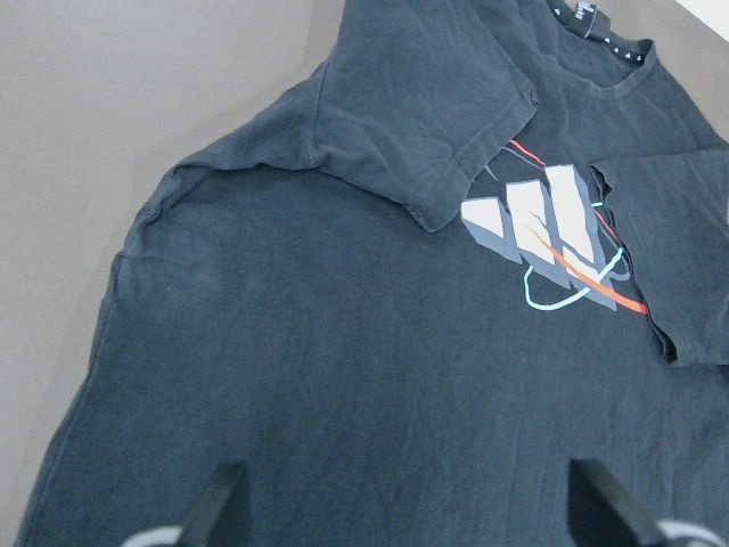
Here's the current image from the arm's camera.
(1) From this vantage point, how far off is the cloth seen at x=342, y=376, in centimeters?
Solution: Around 31.9 cm.
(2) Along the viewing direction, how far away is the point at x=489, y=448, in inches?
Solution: It's roughly 13.9 in from the lens.
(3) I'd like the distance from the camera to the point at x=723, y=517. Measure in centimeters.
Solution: Around 43.9 cm.
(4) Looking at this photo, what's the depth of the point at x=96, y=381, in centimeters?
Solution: Its depth is about 25.8 cm.
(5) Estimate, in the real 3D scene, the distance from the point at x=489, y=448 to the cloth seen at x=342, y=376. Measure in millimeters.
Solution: Approximately 116 mm.
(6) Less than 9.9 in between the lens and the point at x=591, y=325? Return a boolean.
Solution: False
